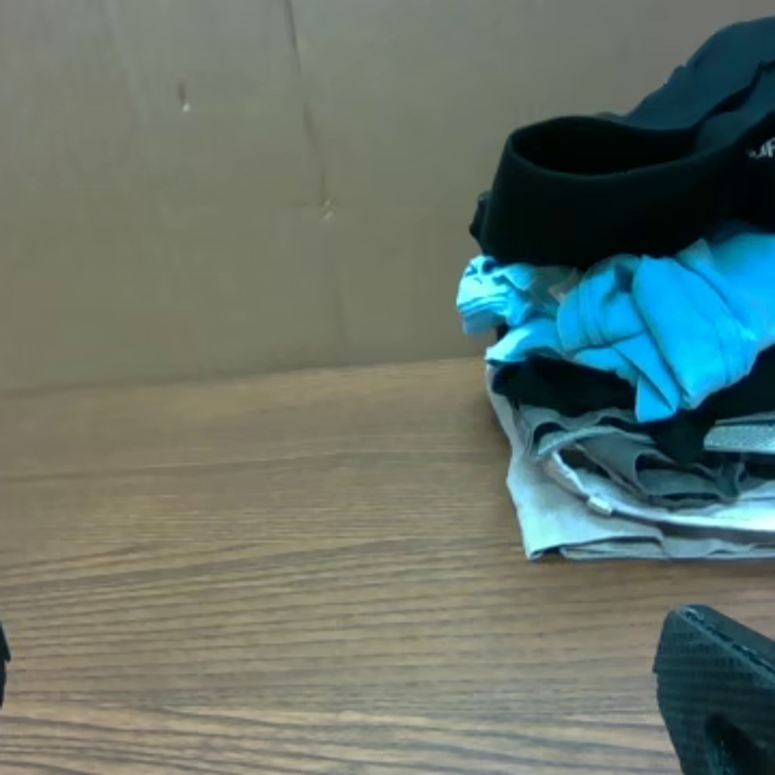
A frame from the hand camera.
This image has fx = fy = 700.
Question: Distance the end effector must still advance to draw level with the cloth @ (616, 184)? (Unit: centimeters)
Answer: 23.0

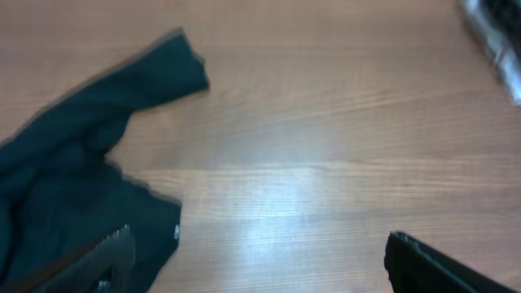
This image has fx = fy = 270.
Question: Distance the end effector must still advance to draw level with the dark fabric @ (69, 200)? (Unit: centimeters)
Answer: 18.5

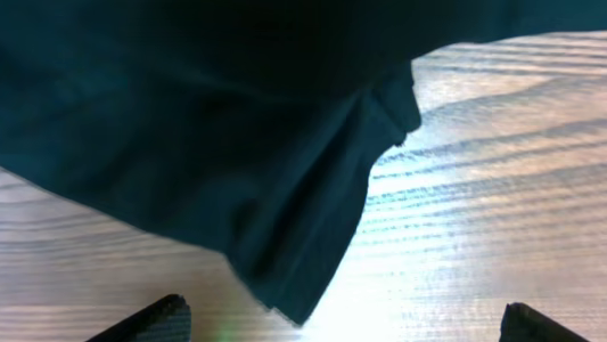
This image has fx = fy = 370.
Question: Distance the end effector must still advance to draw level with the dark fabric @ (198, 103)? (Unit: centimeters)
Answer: 7.3

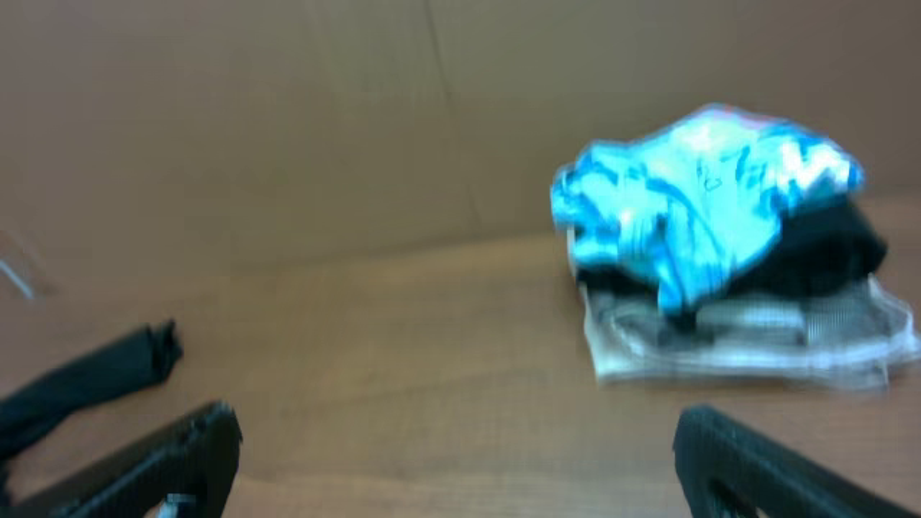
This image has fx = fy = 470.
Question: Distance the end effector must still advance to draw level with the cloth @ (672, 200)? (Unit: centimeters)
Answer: 29.8

